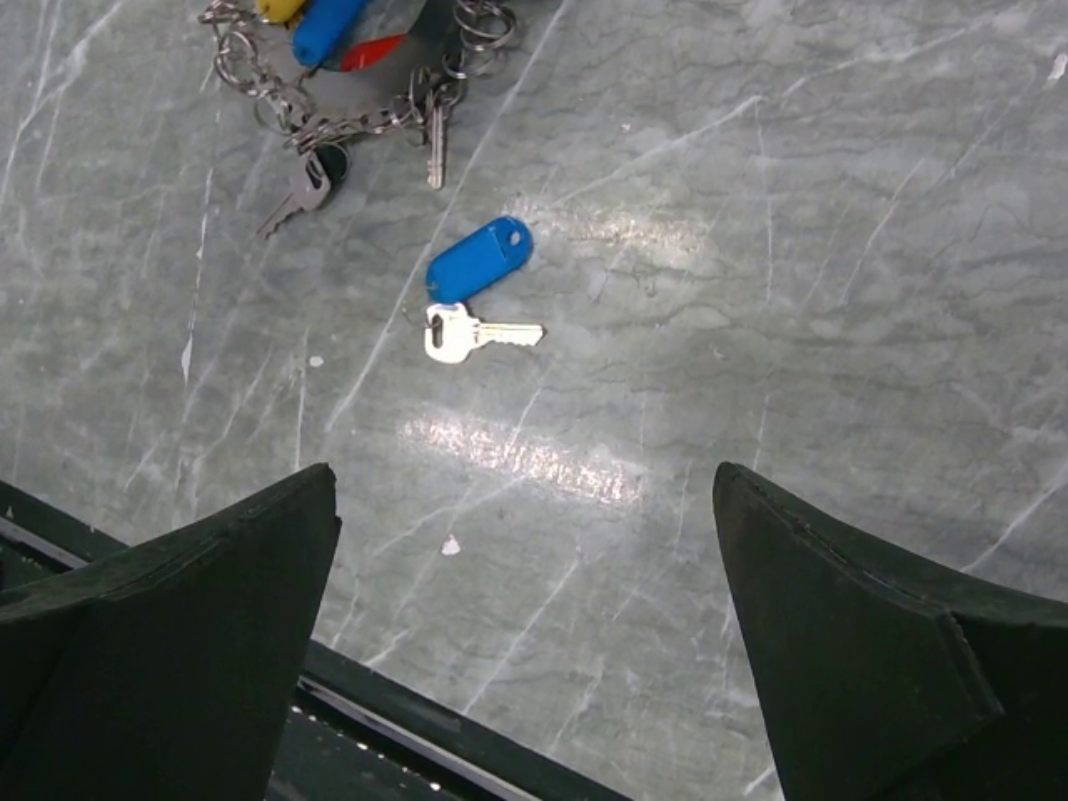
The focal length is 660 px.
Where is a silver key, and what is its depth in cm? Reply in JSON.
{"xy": [454, 332], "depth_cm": 27.1}
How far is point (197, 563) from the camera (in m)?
0.09
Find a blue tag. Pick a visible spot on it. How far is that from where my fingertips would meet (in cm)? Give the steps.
Where the fingertips would meet: at (523, 479), depth ≈ 14.9 cm
Blue tag: at (498, 249), depth ≈ 25.8 cm
Ahead = object depth - fingertip depth = 25.8 - 14.9 = 10.9 cm
Right of the fingertips ≈ -1.4 cm
Down from the fingertips ≈ -7.7 cm
Distance = √(ahead² + right² + down²) = √(10.9² + (-1.4)² + (-7.7)²) = 13.4 cm
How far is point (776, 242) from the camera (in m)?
0.22
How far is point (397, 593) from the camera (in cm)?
29.5
